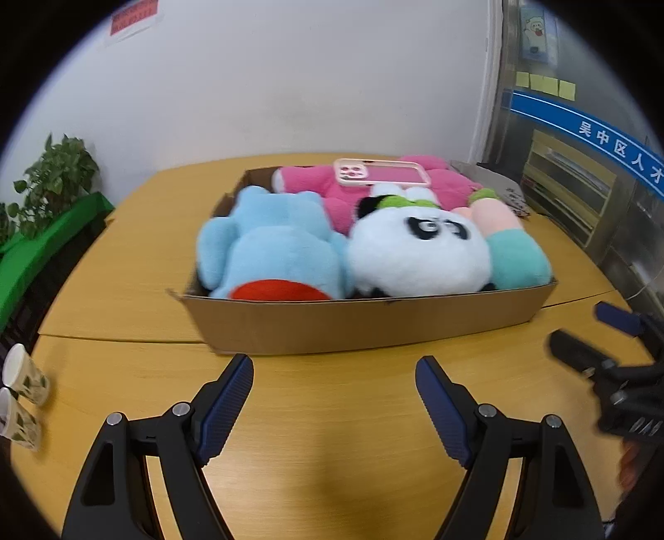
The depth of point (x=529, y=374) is 24.2 cm.
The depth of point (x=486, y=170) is 70.3 cm.
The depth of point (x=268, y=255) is 22.0 cm.
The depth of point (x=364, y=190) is 35.3 cm.
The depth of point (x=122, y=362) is 22.3 cm.
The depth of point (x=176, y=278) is 33.3 cm.
